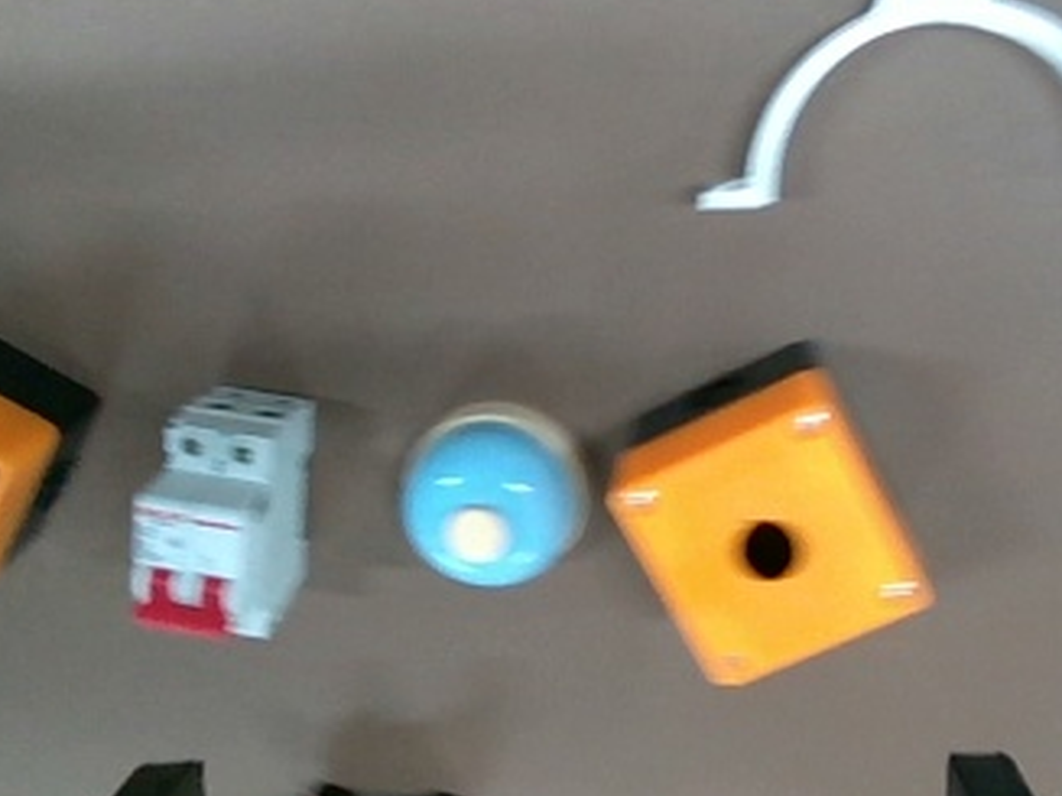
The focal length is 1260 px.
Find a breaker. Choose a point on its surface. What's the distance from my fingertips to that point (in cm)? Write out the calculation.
Where the fingertips would meet: at (577, 781), depth ≈ 16.4 cm
Breaker: at (222, 511), depth ≈ 40.2 cm
Ahead = object depth - fingertip depth = 40.2 - 16.4 = 23.8 cm
Right of the fingertips ≈ -13.0 cm
Down from the fingertips ≈ 0.1 cm
Straight-line distance = sqrt(ahead^2 + right^2 + down^2) = sqrt(23.8^2 + (-13.0)^2 + 0.1^2) = 27.1 cm
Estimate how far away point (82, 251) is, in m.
0.448
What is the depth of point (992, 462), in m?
0.447
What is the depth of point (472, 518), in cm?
42.2
